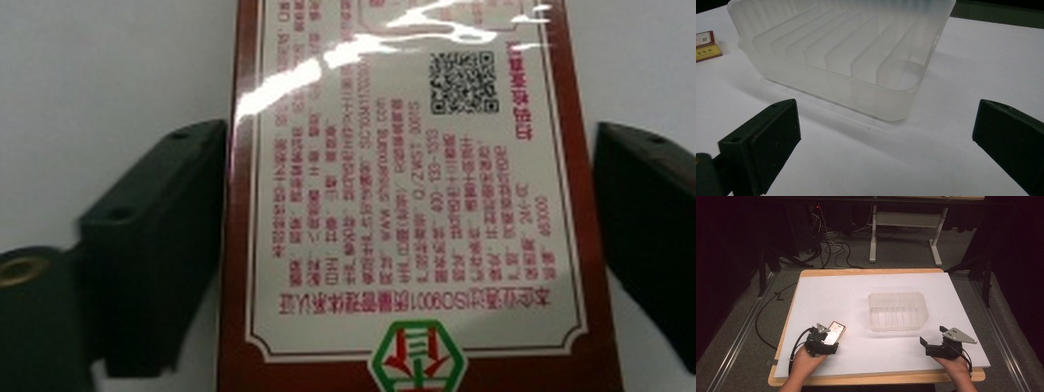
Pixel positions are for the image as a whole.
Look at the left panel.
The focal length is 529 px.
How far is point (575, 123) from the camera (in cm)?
8.3
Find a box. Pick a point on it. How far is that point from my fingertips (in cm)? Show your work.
Where the fingertips would meet: at (408, 154), depth ~ 11.2 cm
Box: at (410, 135), depth ~ 8.6 cm
Forward = object depth - fingertip depth = 8.6 - 11.2 = -2.6 cm
Right of the fingertips ~ -0.2 cm
Down from the fingertips ~ -0.5 cm
Distance = sqrt(forward**2 + right**2 + down**2) = sqrt((-2.6)**2 + (-0.2)**2 + (-0.5)**2) = 2.7 cm
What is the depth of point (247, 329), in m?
0.078
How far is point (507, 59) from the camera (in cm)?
9.0
